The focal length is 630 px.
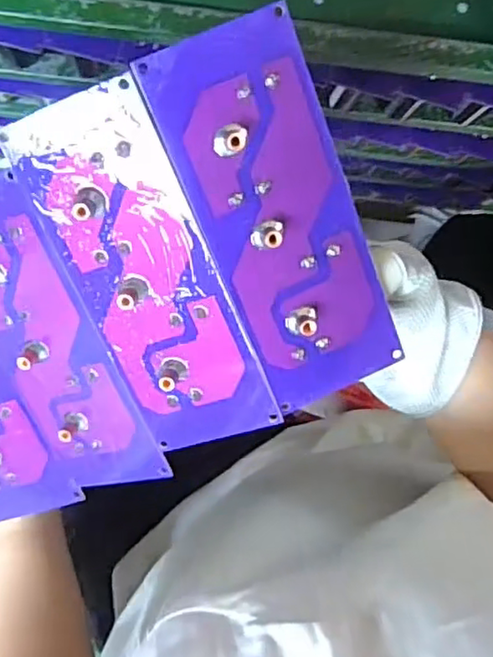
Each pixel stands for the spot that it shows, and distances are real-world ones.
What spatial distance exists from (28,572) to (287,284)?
0.26m

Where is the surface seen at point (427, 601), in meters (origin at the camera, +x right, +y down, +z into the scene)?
(0.066, 0.099, 0.241)

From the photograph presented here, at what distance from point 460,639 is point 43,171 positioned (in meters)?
0.21

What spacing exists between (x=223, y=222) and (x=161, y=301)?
3.8 cm

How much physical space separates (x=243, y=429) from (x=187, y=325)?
4.8cm

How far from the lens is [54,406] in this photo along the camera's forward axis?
0.877 feet

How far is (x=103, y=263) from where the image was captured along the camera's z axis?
226 mm

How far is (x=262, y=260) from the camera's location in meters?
0.23

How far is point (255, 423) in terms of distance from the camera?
0.808 ft

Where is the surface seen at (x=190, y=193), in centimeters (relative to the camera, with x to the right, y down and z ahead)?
(-1.9, -4.6, 21.1)

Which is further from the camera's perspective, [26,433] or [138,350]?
[26,433]

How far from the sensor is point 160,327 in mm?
235

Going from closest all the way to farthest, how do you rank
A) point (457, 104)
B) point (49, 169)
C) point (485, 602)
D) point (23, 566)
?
point (49, 169)
point (485, 602)
point (23, 566)
point (457, 104)

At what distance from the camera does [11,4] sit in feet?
1.24

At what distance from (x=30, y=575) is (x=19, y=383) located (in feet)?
0.56

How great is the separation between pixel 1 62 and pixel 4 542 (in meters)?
0.36

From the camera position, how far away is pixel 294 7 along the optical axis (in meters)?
0.40

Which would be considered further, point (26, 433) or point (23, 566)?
point (23, 566)

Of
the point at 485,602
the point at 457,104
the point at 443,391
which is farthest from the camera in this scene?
the point at 457,104

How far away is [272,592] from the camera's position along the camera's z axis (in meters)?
0.26

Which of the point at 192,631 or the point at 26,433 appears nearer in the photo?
the point at 192,631

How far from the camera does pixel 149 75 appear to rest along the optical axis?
196mm

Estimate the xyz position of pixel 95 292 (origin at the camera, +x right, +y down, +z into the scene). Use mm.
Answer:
(-56, -14, 233)
